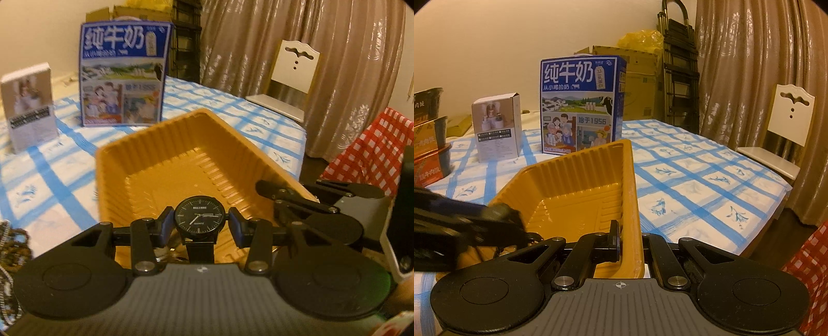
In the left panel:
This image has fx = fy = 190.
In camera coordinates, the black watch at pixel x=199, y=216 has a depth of 14 cm.
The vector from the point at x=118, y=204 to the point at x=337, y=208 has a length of 25 cm.
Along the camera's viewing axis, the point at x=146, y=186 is 31 cm out.
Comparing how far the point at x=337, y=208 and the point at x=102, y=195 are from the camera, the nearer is the point at x=337, y=208.
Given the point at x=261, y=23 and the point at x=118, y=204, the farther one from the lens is the point at x=261, y=23.
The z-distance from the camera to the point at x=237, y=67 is 163 cm.
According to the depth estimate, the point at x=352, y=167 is 67 cm from the camera.
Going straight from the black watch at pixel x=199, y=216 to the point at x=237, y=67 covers 180 cm.
